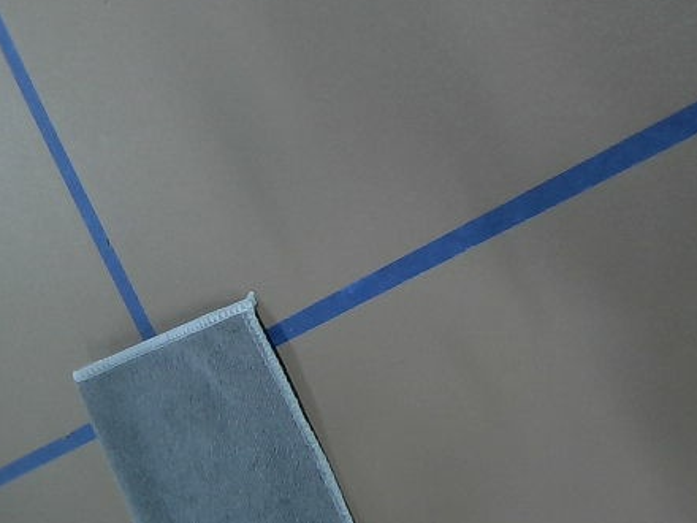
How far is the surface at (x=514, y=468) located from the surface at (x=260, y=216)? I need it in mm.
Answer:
Approximately 161 mm.
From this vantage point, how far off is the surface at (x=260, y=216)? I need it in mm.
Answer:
Approximately 348 mm.
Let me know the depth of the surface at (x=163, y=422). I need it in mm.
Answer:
Approximately 400 mm.
